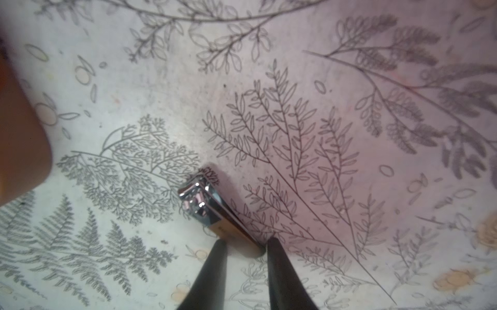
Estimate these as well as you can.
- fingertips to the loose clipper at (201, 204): 1.5 inches.
